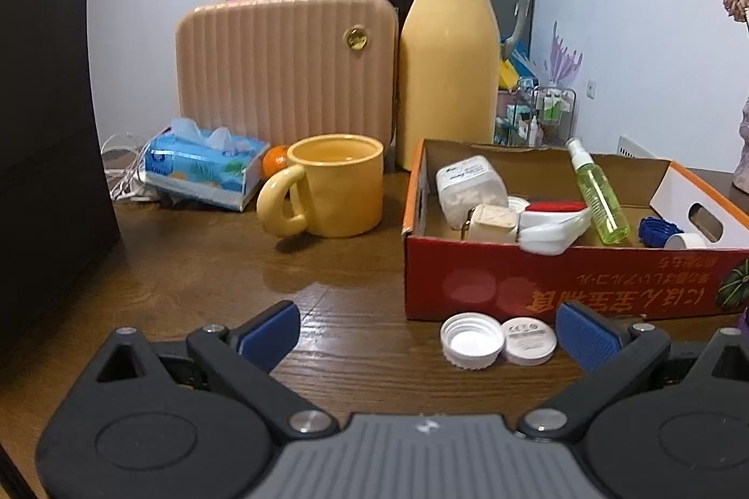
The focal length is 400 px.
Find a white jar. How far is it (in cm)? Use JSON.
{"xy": [468, 184], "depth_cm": 39.6}
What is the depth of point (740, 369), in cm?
7.0
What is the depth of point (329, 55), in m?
0.462
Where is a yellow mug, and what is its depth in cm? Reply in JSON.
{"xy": [333, 177], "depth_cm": 35.2}
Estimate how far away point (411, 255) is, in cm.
25.5
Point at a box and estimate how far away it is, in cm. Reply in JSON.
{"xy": [450, 277], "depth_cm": 26.1}
